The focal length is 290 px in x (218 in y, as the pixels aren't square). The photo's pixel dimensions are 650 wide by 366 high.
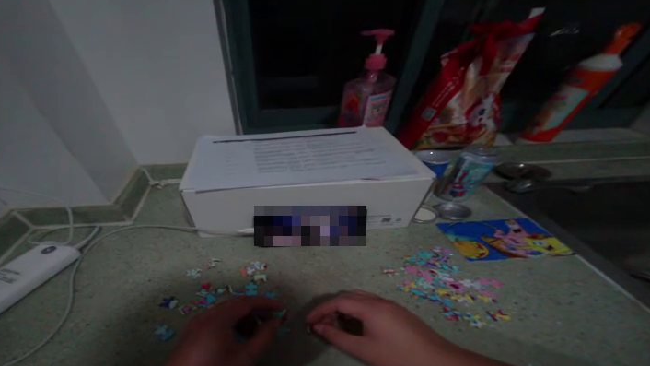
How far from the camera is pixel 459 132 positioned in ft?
2.104

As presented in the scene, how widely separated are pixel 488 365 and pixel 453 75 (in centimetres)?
59.7

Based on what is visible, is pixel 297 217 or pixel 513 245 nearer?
pixel 297 217

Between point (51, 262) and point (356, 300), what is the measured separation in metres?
0.431

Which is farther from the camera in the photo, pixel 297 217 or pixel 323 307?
pixel 297 217

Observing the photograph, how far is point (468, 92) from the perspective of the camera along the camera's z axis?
2.038 ft

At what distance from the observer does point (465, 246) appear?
0.456 meters

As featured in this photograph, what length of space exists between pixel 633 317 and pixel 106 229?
0.742 meters

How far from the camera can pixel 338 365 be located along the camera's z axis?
0.847 feet

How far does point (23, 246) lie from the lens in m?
0.371

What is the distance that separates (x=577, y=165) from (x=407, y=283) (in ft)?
1.866

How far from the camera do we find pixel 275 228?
1.331ft

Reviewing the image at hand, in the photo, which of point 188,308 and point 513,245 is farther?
point 513,245

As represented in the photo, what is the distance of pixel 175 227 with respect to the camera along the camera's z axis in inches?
17.49

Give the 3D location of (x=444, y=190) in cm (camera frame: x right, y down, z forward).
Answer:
(21.3, 2.5, 58.8)

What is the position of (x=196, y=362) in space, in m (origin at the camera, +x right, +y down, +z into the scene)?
(-0.101, 0.189, 0.181)

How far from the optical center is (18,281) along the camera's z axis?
279 mm

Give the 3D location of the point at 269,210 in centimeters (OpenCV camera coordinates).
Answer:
(-8.1, 5.2, 40.6)

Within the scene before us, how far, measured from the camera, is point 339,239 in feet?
1.401

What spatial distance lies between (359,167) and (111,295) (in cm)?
41.5

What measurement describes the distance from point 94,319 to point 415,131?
715 millimetres
